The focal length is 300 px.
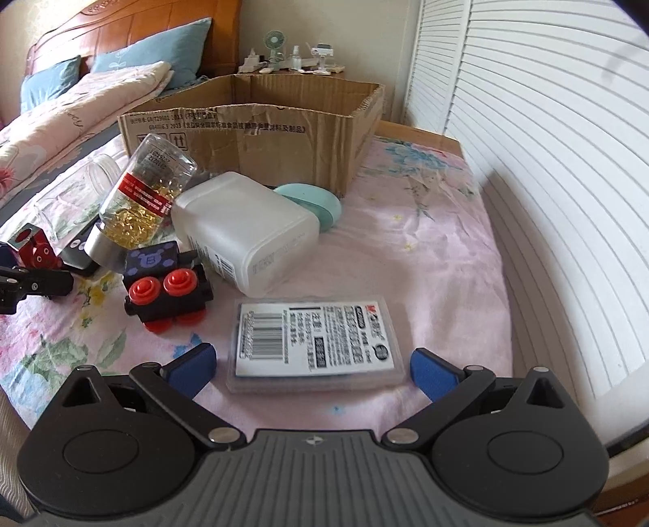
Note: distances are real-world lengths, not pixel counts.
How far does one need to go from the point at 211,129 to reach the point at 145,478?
262mm

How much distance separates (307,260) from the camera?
20.2 cm

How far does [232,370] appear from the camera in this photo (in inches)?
5.39

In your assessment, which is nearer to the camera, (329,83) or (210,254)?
(210,254)

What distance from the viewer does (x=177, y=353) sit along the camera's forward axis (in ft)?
0.49

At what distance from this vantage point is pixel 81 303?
0.548 feet

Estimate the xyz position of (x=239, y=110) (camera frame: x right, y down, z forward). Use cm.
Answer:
(-6.1, -13.7, 21.4)

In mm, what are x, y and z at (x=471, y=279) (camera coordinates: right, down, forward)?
(111, 0, 194)

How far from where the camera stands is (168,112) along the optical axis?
0.23 metres

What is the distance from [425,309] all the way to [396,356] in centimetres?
4.5

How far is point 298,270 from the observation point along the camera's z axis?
198 millimetres

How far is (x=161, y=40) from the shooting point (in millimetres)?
895

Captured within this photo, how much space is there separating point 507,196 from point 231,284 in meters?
0.45

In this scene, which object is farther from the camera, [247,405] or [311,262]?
[311,262]

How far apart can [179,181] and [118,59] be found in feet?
4.85

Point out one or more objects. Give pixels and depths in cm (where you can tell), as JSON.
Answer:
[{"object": "white container", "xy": [243, 231], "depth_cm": 16.3}, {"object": "clear labelled plastic case", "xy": [314, 345]}, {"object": "teal disc", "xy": [312, 203]}]

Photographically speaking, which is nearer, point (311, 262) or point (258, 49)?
point (311, 262)

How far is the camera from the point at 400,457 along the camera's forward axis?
0.05 m
